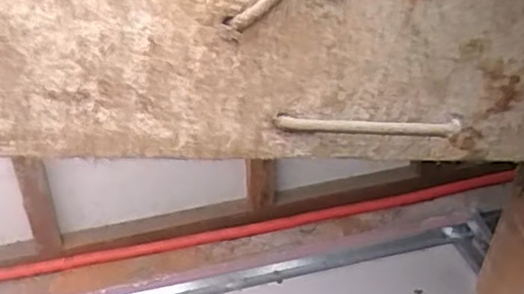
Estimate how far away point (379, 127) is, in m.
0.274
